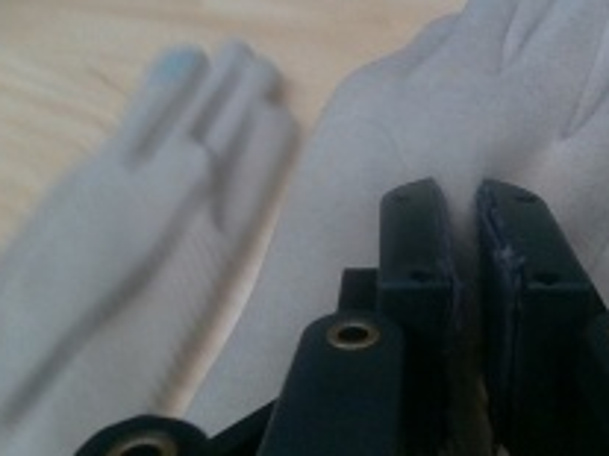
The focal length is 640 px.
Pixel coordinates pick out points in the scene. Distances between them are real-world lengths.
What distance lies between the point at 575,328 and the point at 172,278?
0.17 m

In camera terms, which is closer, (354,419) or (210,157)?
(354,419)

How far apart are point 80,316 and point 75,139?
8.6 cm

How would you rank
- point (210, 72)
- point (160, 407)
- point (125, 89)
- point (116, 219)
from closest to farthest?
point (160, 407), point (116, 219), point (210, 72), point (125, 89)

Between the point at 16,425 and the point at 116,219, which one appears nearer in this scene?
the point at 16,425

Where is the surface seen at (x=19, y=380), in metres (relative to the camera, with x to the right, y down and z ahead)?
(-0.086, 0.047, 0.211)

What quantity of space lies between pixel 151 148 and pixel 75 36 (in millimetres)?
100

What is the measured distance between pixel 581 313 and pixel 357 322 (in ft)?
0.09

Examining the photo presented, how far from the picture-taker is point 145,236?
0.23m

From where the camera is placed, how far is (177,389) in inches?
7.77

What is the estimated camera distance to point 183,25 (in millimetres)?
306

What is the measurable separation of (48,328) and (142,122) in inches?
3.31

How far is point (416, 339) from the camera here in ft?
0.25

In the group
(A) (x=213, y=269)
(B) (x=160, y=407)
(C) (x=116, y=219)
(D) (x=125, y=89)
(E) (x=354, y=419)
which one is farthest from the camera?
(D) (x=125, y=89)

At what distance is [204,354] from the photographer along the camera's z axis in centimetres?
20.2

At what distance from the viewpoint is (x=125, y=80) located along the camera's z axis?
0.29 meters

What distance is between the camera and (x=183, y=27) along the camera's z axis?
30.5 cm

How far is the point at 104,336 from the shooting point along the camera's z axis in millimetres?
214

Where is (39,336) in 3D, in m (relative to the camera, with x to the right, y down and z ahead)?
(-0.084, 0.035, 0.220)

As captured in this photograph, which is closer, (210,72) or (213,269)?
(213,269)

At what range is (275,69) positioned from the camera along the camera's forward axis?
10.69 inches

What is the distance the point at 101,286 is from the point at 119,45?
0.434 feet

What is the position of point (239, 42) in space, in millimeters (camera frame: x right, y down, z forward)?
(-27, -79, 277)
